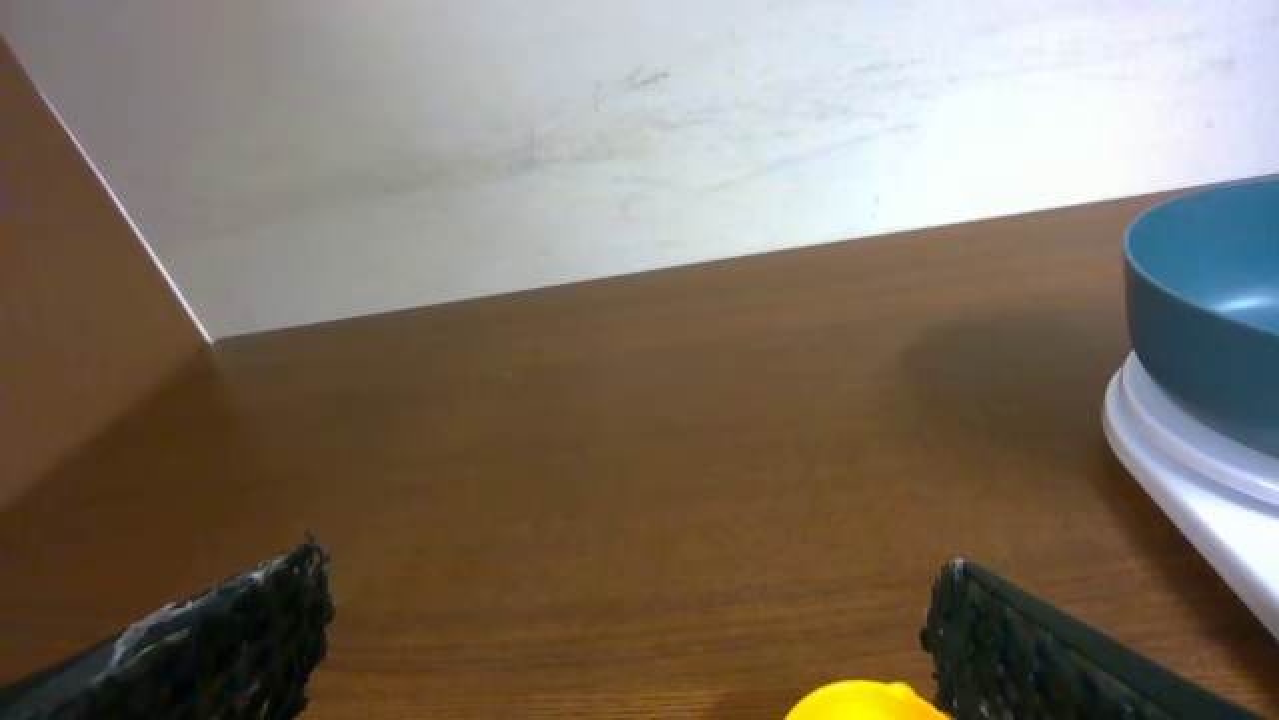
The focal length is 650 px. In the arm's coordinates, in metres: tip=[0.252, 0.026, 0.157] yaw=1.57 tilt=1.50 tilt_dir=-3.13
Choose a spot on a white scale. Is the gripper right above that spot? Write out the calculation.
White scale: at (1206, 477)
Going straight down, the gripper lands: below the picture
Gap right in the picture ≈ 0.208 m
Gap up in the picture ≈ 0.140 m
Picture right, in the arm's axes = (cos(yaw), sin(yaw)) = (cos(1.57), sin(1.57)) = (0.001, 1.000)
Picture up, in the arm's axes = (-sin(yaw), cos(yaw)) = (-1.000, 0.001)
Move = gap right × picture right + gap up × picture up = 0.208 × (0.001, 1.000) + 0.140 × (-1.000, 0.001) = (-0.140, 0.208) m
New position = tip + move = (0.252, 0.026) + (-0.140, 0.208) = (0.112, 0.234) m
Distance to move = √((-0.140)² + 0.208²) = 0.251 m
Lined up (within 0.02 m)? 0.251 ≥ 0.02, so no
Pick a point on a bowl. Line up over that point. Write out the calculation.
Bowl: at (1202, 243)
Going straight down, the gripper lands: below the picture
Gap right in the picture ≈ 0.261 m
Gap up in the picture ≈ 0.235 m
Picture right, in the arm's axes = (cos(yaw), sin(yaw)) = (cos(1.57), sin(1.57)) = (0.001, 1.000)
Picture up, in the arm's axes = (-sin(yaw), cos(yaw)) = (-1.000, 0.001)
Move = gap right × picture right + gap up × picture up = 0.261 × (0.001, 1.000) + 0.235 × (-1.000, 0.001) = (-0.235, 0.261) m
New position = tip + move = (0.252, 0.026) + (-0.235, 0.261) = (0.017, 0.287) m
Distance to move = √((-0.235)² + 0.261²) = 0.351 m
Lined up before moving (within 0.02 m)? 0.351 ≥ 0.02, so no
